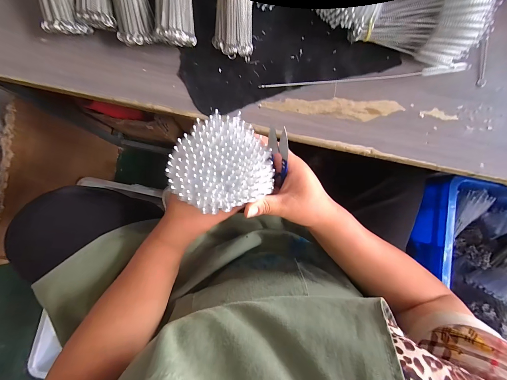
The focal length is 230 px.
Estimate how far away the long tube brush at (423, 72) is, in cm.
30.7
